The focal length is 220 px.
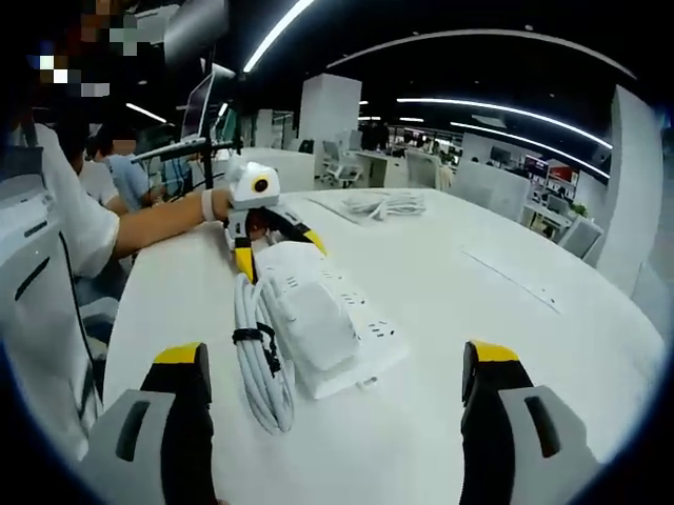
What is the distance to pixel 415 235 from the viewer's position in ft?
1.497

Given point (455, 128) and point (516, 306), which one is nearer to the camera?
point (516, 306)

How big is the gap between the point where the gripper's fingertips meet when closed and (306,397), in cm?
6.9

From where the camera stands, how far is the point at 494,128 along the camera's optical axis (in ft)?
12.935

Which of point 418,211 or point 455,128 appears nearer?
point 418,211

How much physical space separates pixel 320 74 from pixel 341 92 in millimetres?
678

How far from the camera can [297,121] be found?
4.808 m

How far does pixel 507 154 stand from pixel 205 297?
591.0 centimetres

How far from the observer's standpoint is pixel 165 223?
33.3 centimetres

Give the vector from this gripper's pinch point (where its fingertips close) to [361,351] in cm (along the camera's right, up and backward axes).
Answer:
(0.9, -2.6, -4.0)

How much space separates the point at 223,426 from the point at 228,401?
2.3cm

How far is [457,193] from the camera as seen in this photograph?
42.84 inches

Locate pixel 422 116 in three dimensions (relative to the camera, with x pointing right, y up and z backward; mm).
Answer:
(2189, 3454, -4610)

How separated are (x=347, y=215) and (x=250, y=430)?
0.466m

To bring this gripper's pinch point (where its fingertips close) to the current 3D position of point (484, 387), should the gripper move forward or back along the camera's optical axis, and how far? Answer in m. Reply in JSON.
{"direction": "back", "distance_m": 0.069}

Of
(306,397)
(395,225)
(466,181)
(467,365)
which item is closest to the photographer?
(467,365)

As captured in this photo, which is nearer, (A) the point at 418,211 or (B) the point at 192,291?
(B) the point at 192,291

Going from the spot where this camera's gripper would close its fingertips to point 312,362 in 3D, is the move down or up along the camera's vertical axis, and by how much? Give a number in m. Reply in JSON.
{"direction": "down", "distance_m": 0.025}

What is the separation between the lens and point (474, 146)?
4.268m

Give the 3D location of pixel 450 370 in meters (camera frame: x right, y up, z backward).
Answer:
(0.107, -0.113, -0.169)

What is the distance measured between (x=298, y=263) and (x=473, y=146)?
588.3 cm

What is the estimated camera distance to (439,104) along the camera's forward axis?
4144 mm

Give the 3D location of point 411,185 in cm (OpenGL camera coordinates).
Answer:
(72.8, 64.7, -203.3)

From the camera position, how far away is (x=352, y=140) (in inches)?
151.09

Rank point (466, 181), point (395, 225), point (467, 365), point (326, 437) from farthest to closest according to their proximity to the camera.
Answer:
1. point (466, 181)
2. point (395, 225)
3. point (326, 437)
4. point (467, 365)

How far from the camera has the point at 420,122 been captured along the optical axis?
4.759 meters

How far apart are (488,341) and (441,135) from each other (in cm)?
587.9
